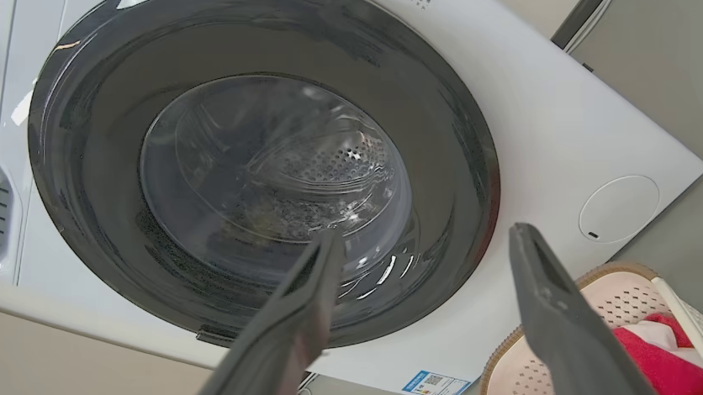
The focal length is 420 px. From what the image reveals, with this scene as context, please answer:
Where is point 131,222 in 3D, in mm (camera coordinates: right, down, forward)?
(-258, 30, 539)

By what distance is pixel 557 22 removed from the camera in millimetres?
970

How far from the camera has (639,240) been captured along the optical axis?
1.861 feet

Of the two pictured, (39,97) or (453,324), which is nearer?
(39,97)

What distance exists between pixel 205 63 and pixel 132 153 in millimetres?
142

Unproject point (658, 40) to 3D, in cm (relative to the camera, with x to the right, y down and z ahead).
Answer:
(58.8, -30.6, 71.1)

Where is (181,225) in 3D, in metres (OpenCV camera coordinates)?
(-0.212, 0.036, 0.566)

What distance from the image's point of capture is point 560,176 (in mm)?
502

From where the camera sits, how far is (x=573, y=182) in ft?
1.666

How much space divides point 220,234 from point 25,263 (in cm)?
25.6

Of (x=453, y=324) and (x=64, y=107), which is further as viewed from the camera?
(x=453, y=324)

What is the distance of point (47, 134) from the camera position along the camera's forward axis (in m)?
0.463

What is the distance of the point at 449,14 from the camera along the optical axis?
401 mm

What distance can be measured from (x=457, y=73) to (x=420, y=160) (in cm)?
10.3

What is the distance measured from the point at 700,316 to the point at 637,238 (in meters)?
0.284

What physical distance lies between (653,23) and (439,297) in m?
0.708

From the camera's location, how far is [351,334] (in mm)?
639

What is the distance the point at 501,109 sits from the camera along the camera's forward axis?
17.85 inches

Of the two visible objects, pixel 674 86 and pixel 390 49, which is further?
pixel 674 86

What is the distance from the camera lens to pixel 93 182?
1.643 feet

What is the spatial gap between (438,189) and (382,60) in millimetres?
165
